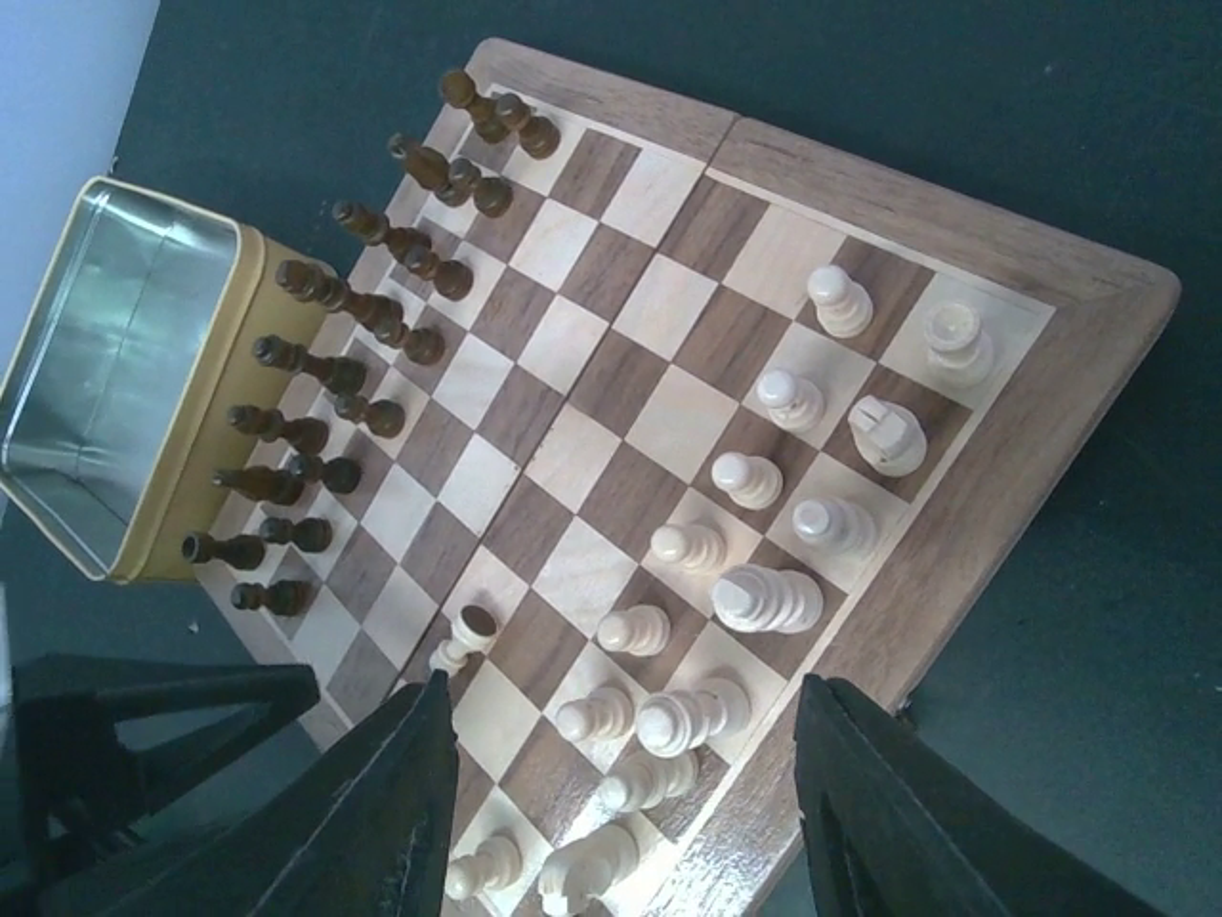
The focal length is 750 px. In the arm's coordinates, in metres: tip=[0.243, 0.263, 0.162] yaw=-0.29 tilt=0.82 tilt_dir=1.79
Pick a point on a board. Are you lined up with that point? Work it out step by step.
Board: pixel (646, 262)
Going straight down, the gripper lands at: (841, 677)
Offset right in the image ≈ -0.057 m
Offset up in the image ≈ 0.139 m
Image right, in the arm's axes = (cos(yaw), sin(yaw)) = (cos(-0.29), sin(-0.29)) = (0.958, -0.286)
Image up, in the arm's axes = (-sin(yaw), cos(yaw)) = (0.286, 0.958)
Move = offset right * image right + offset up * image up = -0.057 * (0.958, -0.286) + 0.139 * (0.286, 0.958) = (-0.015, 0.149) m
New position = tip + move = (0.243, 0.263) + (-0.015, 0.149) = (0.228, 0.412) m
Distance to move = sqrt((-0.015)^2 + 0.149^2) = 0.150 m
Lined up (within 0.02 m)? 0.150 >= 0.02, so no
